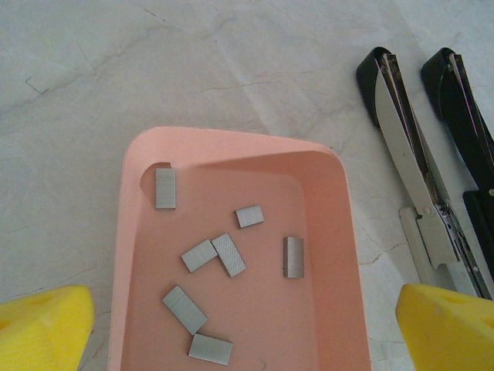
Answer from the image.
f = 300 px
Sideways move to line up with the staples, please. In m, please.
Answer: left: 0.010 metres
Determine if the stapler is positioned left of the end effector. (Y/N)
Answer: N
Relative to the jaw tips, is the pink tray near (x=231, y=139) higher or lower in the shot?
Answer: higher
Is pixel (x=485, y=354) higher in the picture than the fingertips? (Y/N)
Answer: N
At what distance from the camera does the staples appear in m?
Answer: ~0.191 metres
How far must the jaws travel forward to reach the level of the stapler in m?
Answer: ~0.166 metres
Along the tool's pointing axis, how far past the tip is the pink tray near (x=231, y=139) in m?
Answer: ~0.101 metres
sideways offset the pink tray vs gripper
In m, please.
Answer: left: 0.007 metres
